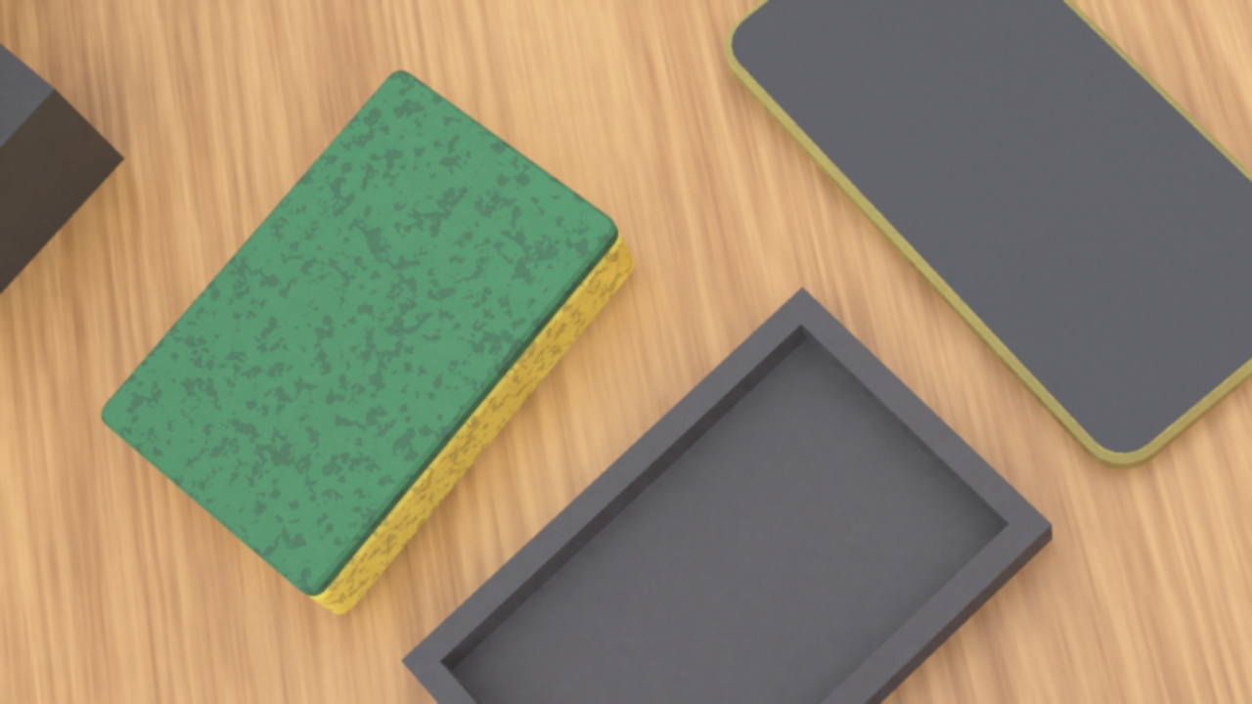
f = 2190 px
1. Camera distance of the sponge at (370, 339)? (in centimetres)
51.6
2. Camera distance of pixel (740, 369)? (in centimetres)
51.0
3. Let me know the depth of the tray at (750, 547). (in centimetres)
50.6
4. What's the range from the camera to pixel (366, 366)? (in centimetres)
51.4
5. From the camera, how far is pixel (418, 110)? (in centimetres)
53.3
